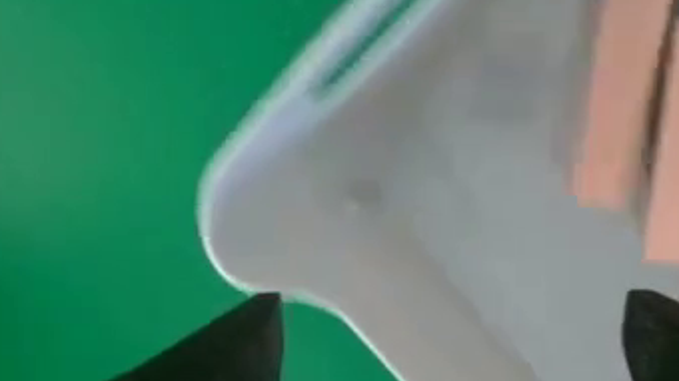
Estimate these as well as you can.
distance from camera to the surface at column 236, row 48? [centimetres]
around 22.6 cm
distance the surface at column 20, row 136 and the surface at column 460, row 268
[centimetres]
around 19.0 cm
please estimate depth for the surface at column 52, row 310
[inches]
around 11.8 in
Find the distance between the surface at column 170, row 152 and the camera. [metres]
around 0.249 m
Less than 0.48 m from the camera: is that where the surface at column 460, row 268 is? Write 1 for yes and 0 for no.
1
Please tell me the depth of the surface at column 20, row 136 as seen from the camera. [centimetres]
around 27.8 cm
